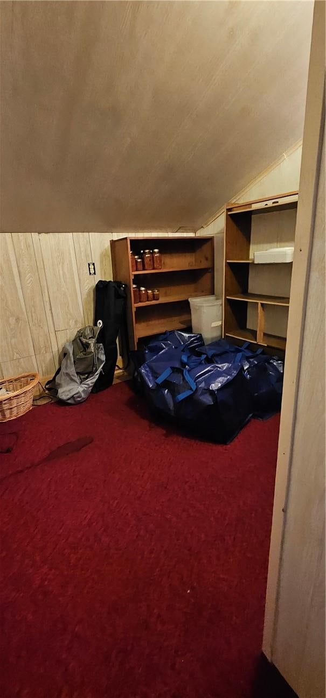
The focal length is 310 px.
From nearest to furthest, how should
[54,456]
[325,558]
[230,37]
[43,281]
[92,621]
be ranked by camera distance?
[325,558]
[92,621]
[230,37]
[54,456]
[43,281]

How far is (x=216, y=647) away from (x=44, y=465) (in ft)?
3.95

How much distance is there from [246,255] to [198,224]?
0.62 m

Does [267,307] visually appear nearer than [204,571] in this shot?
No

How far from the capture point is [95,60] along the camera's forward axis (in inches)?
55.1

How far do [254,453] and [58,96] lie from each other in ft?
6.87

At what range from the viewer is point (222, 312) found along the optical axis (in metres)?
2.86

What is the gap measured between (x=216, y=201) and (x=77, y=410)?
2137 mm

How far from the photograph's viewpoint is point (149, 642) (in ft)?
3.29

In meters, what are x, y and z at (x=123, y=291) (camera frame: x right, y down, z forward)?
(-0.33, -0.48, 2.62)

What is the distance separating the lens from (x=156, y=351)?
96.0 inches

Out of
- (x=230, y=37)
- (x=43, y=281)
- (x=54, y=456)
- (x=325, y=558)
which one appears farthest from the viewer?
(x=43, y=281)

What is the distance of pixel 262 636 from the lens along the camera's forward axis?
39.2 inches

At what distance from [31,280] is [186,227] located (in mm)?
1545

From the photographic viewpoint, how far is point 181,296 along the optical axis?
10.1 ft

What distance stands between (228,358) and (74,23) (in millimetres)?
1860

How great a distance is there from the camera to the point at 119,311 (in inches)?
103

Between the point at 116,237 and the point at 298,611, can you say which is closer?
the point at 298,611

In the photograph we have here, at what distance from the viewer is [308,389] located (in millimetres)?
615

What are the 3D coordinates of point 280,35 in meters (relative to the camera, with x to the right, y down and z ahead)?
(0.56, -1.49, 1.50)

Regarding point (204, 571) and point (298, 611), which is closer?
point (298, 611)

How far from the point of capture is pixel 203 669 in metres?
0.94

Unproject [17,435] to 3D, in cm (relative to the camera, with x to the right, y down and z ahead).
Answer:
(-97, 58, 210)
